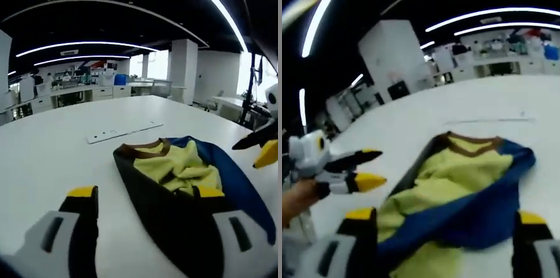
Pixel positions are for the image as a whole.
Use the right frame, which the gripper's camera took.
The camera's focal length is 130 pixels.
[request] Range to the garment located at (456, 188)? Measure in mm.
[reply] Depth: 192 millimeters.
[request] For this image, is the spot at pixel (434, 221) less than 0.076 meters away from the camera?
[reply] no
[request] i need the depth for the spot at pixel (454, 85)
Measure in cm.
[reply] The depth is 90.9 centimeters.
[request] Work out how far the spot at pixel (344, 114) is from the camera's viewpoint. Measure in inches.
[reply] 206.5 inches.
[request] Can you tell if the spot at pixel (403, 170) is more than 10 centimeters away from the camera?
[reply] yes
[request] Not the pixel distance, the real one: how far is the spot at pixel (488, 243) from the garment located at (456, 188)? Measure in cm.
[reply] I'd say 10.0 centimeters.
